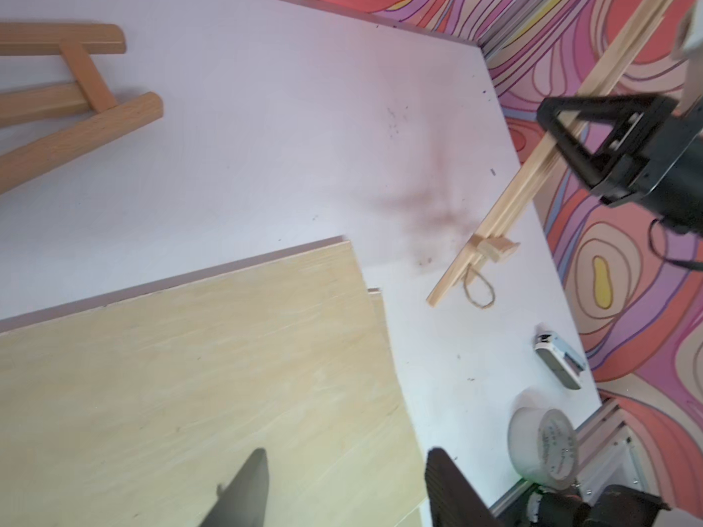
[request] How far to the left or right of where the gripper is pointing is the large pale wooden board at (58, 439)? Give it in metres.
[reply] 0.216 to the left
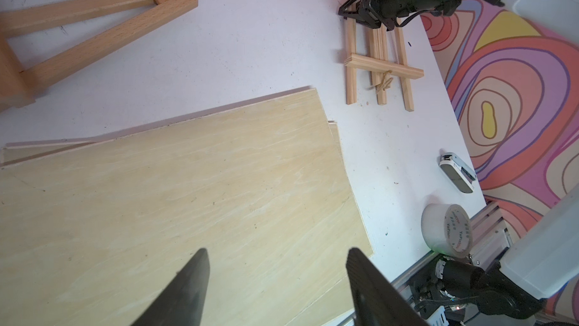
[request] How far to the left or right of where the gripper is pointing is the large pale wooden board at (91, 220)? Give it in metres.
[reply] 0.209 to the left
